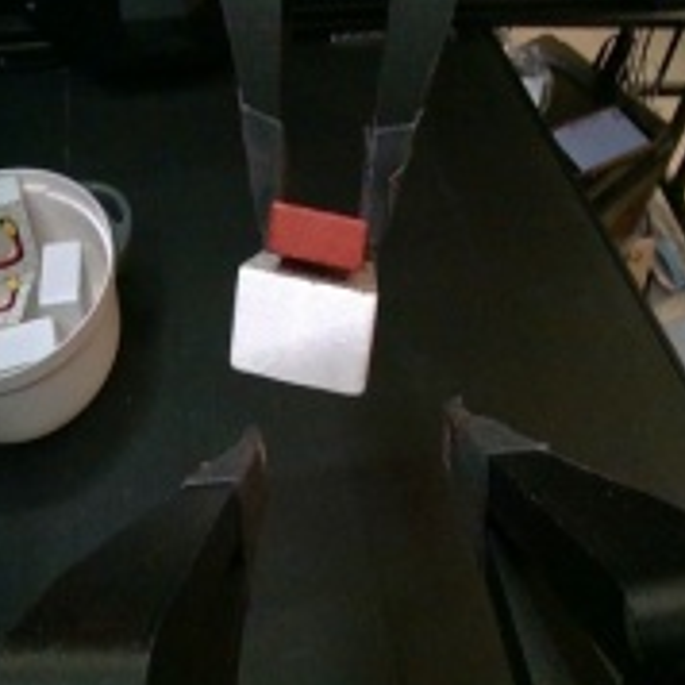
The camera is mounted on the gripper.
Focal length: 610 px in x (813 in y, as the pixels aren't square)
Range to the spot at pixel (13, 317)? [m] The depth is 0.339 meters.
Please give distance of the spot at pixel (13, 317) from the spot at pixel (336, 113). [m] It's about 0.284 meters.
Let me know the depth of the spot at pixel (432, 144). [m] Estimated at 0.504 meters.
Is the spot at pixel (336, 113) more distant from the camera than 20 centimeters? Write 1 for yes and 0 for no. 1
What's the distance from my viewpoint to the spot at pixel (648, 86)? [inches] Approximately 61.8 inches.
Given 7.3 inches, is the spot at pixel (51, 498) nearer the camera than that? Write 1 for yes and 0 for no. 0
